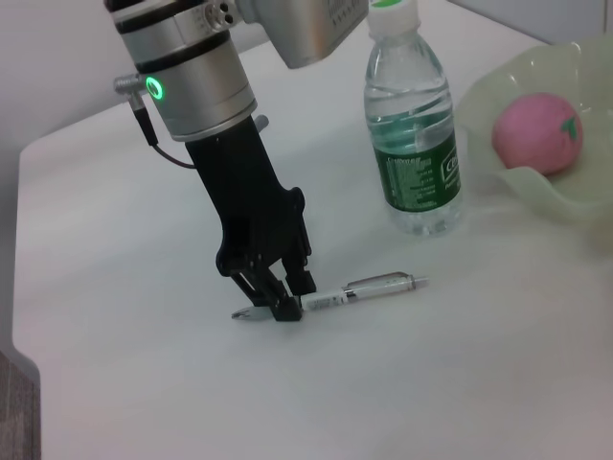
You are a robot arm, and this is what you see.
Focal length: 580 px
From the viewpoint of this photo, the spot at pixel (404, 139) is 40.0 centimetres away.
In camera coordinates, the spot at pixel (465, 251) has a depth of 43.6 centimetres.
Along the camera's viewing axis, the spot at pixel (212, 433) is 37.5 centimetres out.
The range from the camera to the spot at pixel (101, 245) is 56.6 centimetres.
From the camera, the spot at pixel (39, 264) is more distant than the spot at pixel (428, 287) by 15.0 centimetres.
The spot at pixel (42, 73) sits 75.5 centimetres from the camera.
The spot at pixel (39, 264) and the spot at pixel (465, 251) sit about 40.2 centimetres from each other.
